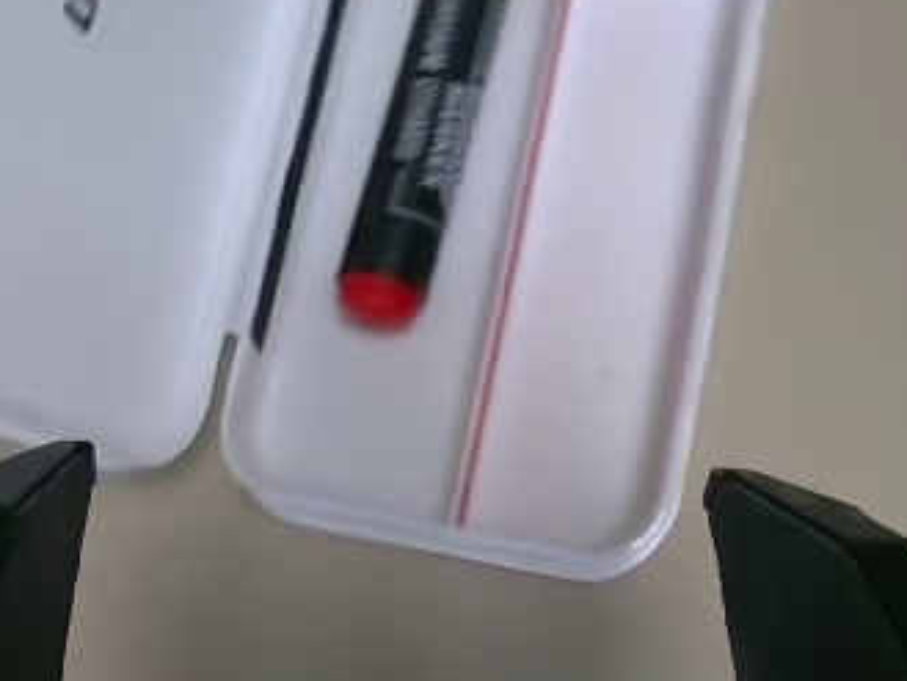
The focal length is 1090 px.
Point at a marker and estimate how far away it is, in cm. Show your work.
Pixel: (417, 172)
Edge pixels: (409, 43), (489, 66)
Apparent span = √((489 − 409)² + (66 − 43)²) = 83 px
True span ≈ 1.7 cm
Distance from the camera = focal length × true span / apparent span = 1090 × 1.7 / 83 = 22.3 cm
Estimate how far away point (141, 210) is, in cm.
20.5
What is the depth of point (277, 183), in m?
0.223
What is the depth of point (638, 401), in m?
0.204
